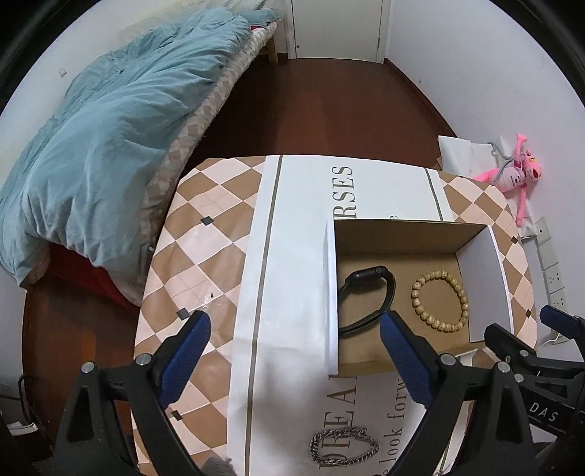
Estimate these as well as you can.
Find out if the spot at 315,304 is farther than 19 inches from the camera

No.

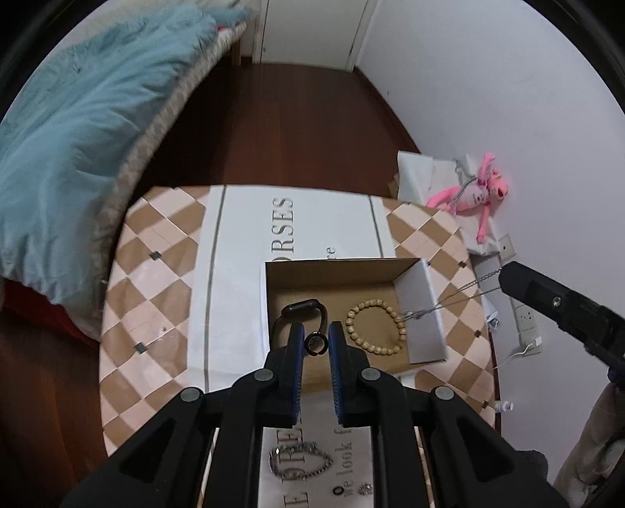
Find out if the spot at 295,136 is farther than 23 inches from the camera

Yes.

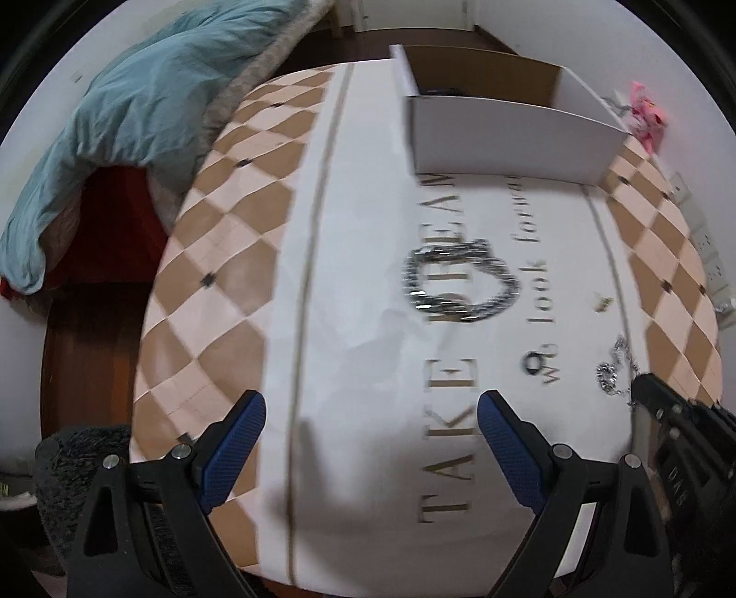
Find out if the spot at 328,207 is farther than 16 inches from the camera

No.

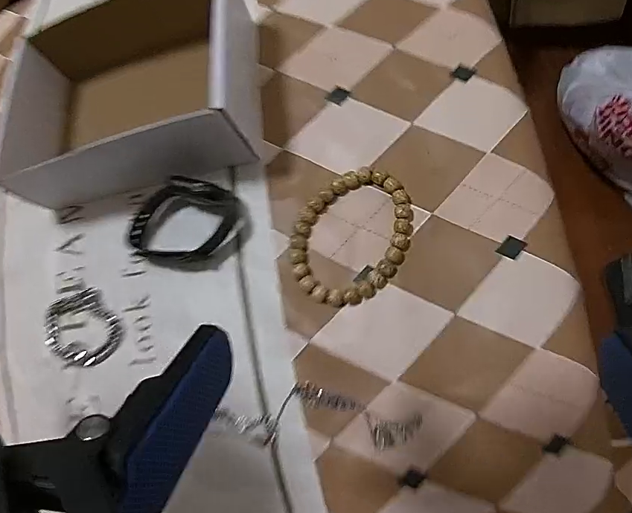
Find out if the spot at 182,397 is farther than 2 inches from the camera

Yes.

